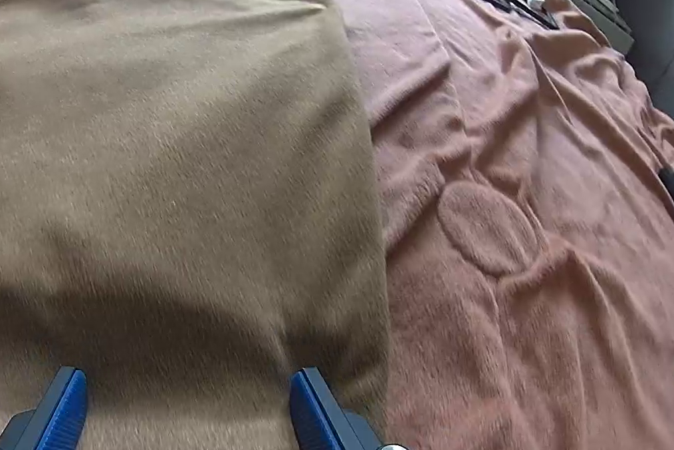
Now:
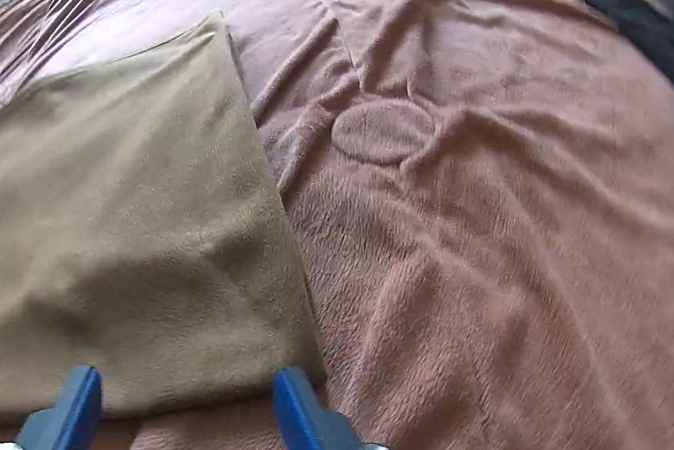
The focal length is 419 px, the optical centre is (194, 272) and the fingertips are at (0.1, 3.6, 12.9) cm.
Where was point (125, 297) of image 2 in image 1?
[152, 343]
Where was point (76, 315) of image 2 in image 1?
[66, 339]
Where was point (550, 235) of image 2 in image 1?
[589, 413]
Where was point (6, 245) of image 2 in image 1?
out of view
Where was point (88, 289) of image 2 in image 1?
[92, 307]
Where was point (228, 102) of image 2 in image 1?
[342, 108]
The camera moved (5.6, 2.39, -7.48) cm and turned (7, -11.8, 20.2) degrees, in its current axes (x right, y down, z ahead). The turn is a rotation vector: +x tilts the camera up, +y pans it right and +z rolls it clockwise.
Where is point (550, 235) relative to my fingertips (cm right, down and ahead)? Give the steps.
Match in image 1: (589, 413)
Lens distortion: too large to triangulate
Depth ≈ 13.8 cm
Right of the camera ≈ 16.3 cm
Down from the camera ≈ -1.7 cm
From the fingertips = (right, down, depth) - fingertips = (16.3, -1.7, 13.8) - (0.1, 3.6, 12.9) = (16.2, -5.3, 0.9) cm
If I closed now, would that point be between the fingertips? no
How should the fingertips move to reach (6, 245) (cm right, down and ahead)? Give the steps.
Match in image 1: out of view, so can't triangulate
Depth ≈ 31.0 cm
Right of the camera ≈ -14.9 cm
Down from the camera ≈ -2.1 cm
From the fingertips = (right, down, depth) - fingertips = (-14.9, -2.1, 31.0) - (0.1, 3.6, 12.9) = (-15.0, -5.7, 18.1) cm
If I closed now, would that point be between the fingertips? no
